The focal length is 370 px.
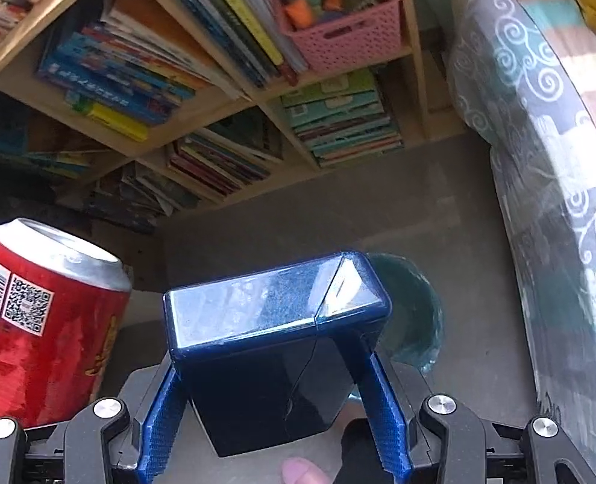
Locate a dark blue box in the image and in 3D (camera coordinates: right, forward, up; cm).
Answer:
[278, 328], at (-0.4, 7.6, -1.8)

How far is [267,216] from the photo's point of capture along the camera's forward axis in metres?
0.990

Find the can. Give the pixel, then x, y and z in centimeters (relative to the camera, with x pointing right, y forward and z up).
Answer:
[39,328], at (-8.4, 9.7, -2.9)

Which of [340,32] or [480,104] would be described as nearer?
[340,32]

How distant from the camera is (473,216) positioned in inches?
31.92

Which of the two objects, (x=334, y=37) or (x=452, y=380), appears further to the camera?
(x=452, y=380)

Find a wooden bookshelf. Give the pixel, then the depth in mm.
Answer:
[209,63], 503 mm

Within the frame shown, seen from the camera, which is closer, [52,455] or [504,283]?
[52,455]

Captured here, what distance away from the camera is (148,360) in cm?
99.5

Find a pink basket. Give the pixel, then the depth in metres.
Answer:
[335,2], 0.511 metres

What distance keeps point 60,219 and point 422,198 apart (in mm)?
898

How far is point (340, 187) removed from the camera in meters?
0.938

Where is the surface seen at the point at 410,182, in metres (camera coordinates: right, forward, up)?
(0.278, 0.880, 0.147)

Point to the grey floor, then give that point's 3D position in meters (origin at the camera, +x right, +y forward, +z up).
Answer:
[330,226], at (0.082, 0.929, 0.038)

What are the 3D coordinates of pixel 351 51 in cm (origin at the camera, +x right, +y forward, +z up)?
(8.8, 52.1, 29.7)

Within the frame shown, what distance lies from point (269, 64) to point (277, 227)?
484mm

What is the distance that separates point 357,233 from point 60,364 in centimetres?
83.3

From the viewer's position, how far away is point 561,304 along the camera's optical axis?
1.408 feet

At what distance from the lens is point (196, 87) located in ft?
2.128

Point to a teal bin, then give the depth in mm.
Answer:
(414, 315), 699 mm

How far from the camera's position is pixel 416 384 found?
0.086m

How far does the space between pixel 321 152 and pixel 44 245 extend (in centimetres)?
79.4

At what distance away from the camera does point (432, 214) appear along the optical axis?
847 millimetres
